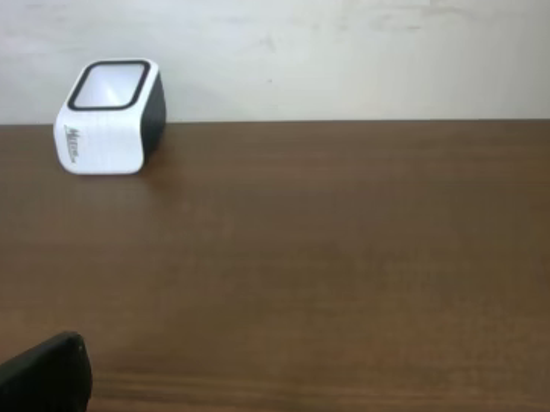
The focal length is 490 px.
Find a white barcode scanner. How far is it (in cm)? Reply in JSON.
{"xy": [111, 119], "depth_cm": 49.2}
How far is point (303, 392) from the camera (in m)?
0.283
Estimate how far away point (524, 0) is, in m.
0.554
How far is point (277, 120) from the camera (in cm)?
63.3
